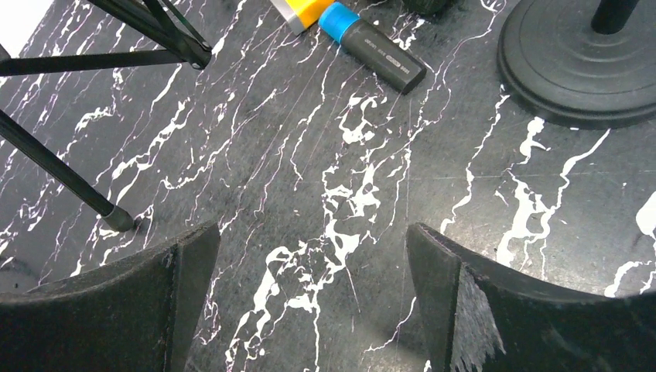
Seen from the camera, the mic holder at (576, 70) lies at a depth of 19.6 centimetres.
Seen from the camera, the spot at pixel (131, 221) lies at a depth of 31.8 centimetres.
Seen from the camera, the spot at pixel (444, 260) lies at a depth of 10.3 centimetres.
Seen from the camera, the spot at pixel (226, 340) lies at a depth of 24.9 centimetres.
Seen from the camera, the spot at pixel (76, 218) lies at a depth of 35.1 centimetres.
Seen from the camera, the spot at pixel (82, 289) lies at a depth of 7.3 centimetres.
